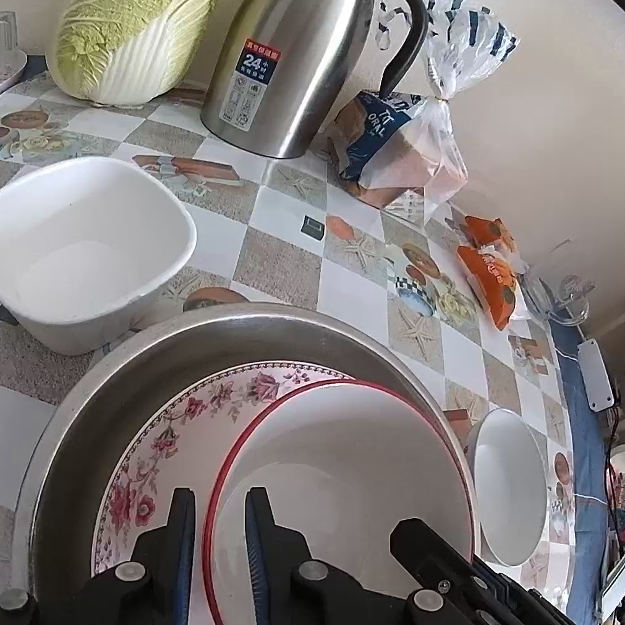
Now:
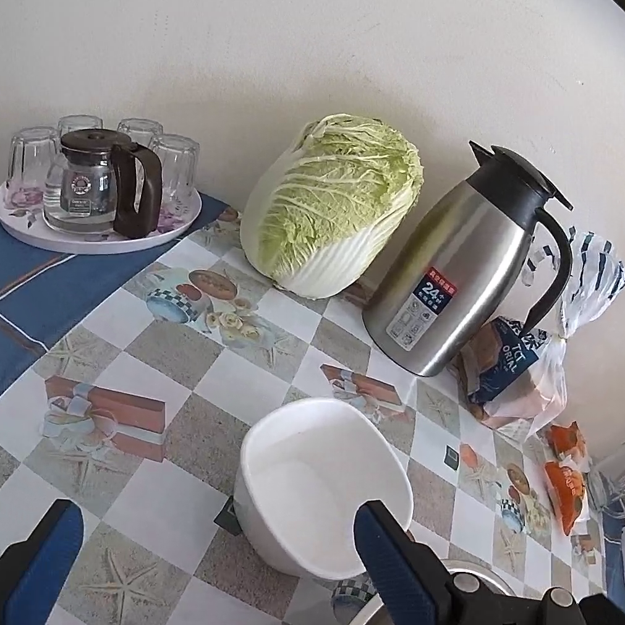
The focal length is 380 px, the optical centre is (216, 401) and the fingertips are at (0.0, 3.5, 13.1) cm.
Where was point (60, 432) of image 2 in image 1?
out of view
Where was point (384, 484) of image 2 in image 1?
[169, 231]
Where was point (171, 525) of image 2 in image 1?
out of view
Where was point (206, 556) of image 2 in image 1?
out of view
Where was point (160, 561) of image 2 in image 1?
out of view
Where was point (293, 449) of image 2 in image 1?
[69, 225]
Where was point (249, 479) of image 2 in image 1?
out of view
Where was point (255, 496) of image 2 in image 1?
out of view
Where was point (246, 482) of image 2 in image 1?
out of view
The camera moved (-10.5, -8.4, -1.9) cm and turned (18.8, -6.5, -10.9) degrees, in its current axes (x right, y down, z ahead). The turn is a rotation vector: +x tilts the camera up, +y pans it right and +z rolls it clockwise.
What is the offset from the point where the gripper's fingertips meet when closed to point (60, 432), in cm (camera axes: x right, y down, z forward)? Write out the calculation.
Match in image 1: out of view, so can't triangulate
Depth by eye ≈ 24.5 cm
Right of the camera ≈ -10.7 cm
Down from the camera ≈ 2.1 cm
From the fingertips = (right, down, depth) - fingertips = (-10.7, 2.1, 24.5) - (0.0, 3.5, 13.1) = (-10.7, -1.4, 11.4) cm
Would the fingertips close on that exact spot? no
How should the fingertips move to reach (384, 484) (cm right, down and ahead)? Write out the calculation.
Match in image 1: (169, 231)
Lens distortion: too large to triangulate
Depth by eye ≈ 23.2 cm
Right of the camera ≈ 11.3 cm
Down from the camera ≈ 5.5 cm
From the fingertips = (right, down, depth) - fingertips = (11.3, 5.5, 23.2) - (0.0, 3.5, 13.1) = (11.3, 2.0, 10.1) cm
Would the fingertips close on that exact spot? no
